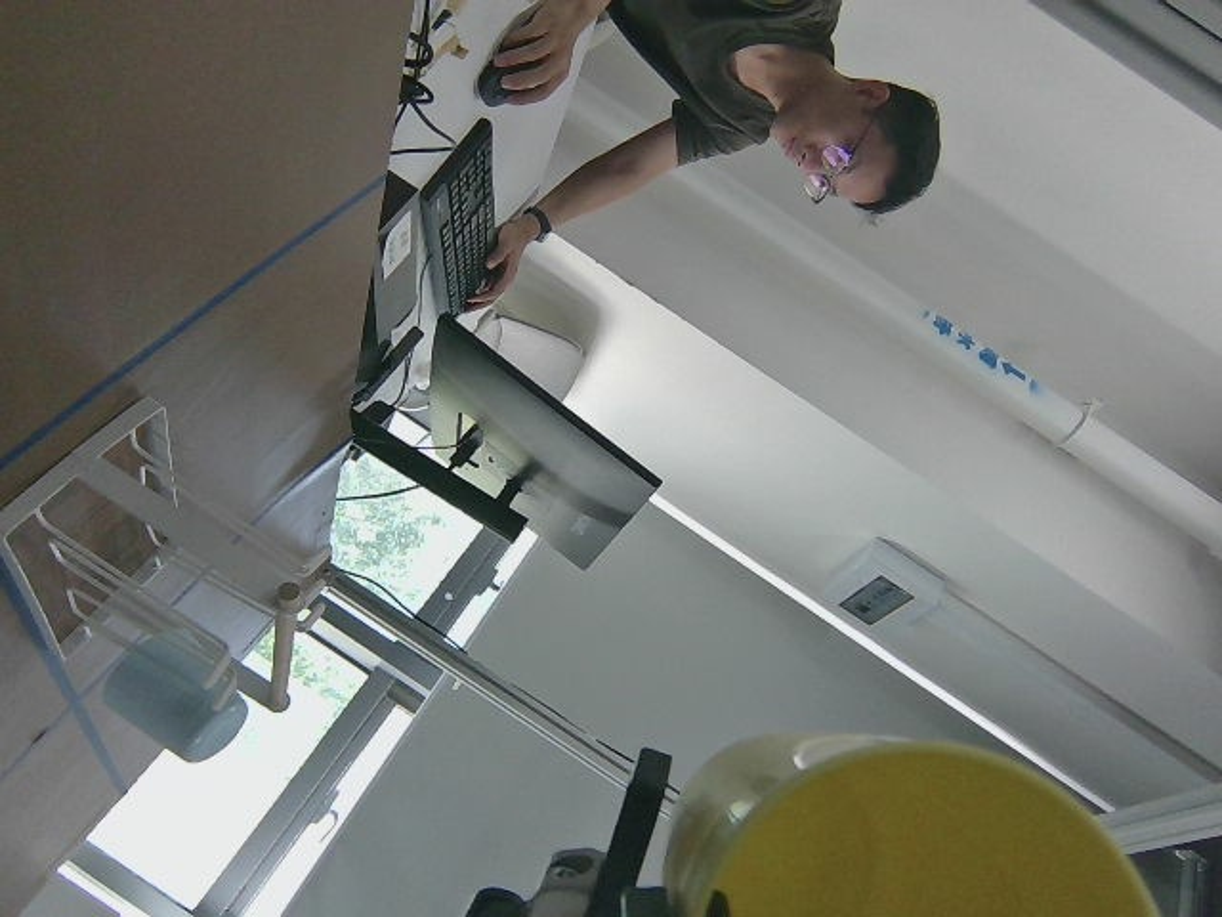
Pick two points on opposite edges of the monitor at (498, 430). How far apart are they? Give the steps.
True size ≈ 31.3 cm
Edge pixels: (430, 377), (621, 526)
Size in the image = sqrt((621 - 430)^2 + (526 - 377)^2) = 242 px
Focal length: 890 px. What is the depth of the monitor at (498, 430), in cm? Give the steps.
Distance from the camera = focal length * true size / size in the image = 890 * 31.3 / 242 = 115.1 cm
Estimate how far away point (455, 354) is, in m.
1.04
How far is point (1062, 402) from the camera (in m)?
2.41
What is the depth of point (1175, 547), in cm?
248.3
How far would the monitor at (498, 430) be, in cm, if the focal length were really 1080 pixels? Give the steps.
Distance from the camera = focal length * true size / size in the image = 1080 * 31.3 / 242 = 139.7 cm
